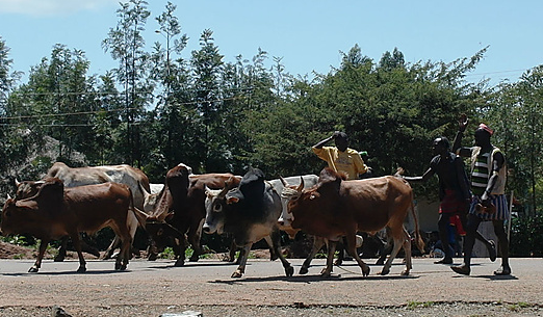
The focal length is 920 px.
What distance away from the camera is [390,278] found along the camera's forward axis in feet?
42.2

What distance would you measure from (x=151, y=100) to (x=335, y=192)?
2394 cm

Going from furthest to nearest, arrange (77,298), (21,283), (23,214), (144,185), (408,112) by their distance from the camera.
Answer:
(408,112) > (144,185) > (23,214) > (21,283) > (77,298)

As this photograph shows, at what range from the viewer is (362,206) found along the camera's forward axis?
13.2 m

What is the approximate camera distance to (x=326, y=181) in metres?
13.2

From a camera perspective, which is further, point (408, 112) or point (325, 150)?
point (408, 112)

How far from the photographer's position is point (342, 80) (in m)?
33.4

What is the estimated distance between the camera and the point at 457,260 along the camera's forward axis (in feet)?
61.4

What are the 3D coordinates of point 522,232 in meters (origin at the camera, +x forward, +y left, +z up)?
(29.86, -8.11, -2.38)

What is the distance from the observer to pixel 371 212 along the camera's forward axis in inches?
521

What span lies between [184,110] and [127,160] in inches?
116

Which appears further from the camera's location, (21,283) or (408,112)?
(408,112)

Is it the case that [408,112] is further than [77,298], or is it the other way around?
[408,112]

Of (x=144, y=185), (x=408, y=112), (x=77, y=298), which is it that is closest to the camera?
(x=77, y=298)

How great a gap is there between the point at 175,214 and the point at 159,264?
41.4 inches

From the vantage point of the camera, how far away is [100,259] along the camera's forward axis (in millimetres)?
21887

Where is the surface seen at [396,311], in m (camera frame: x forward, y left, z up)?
(9.42, -1.28, -1.56)

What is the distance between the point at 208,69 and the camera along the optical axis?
36882mm

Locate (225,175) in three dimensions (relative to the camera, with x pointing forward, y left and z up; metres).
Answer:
(19.72, 1.00, -0.36)

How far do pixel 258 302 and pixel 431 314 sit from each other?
181 centimetres

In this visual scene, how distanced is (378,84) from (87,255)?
1320cm

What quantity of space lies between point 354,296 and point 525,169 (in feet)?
84.3

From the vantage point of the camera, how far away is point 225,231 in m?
13.3
